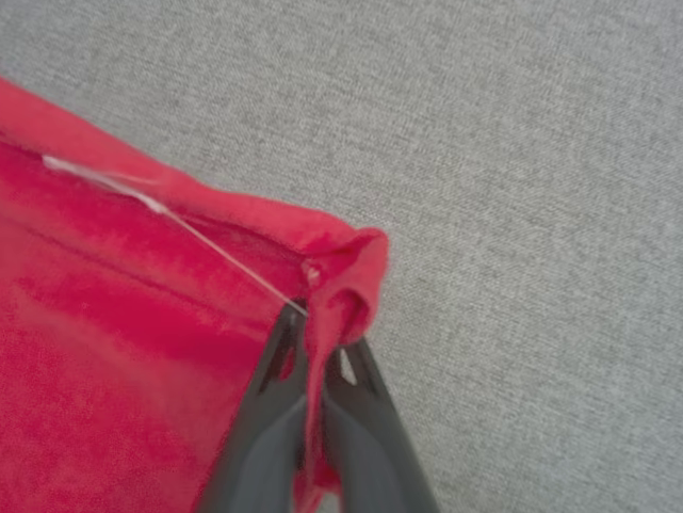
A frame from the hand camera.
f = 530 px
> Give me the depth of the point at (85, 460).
about 0.133 m
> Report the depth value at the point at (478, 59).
about 0.172 m
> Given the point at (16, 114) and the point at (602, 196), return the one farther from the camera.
the point at (602, 196)
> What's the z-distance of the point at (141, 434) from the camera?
about 0.136 m
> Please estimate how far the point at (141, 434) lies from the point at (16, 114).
about 0.098 m
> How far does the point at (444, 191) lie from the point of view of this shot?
about 0.160 m
